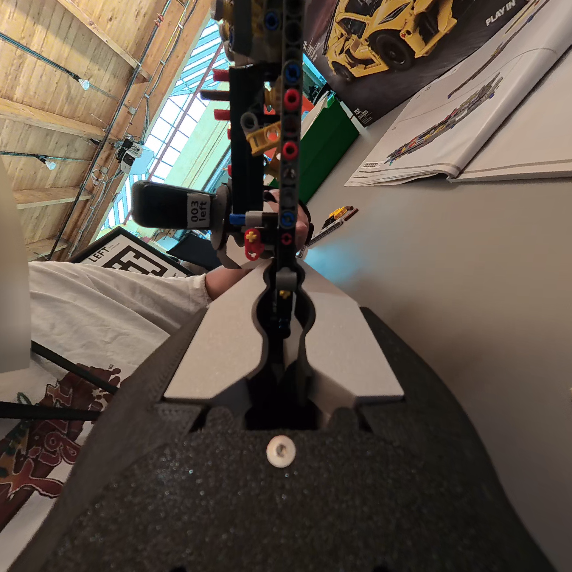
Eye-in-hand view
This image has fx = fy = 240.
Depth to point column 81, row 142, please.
approx. 3.946 m
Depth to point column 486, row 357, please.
approx. 0.119 m
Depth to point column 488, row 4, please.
approx. 0.270 m
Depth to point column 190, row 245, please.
approx. 1.612 m
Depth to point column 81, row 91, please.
approx. 3.414 m
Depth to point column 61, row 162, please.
approx. 3.846 m
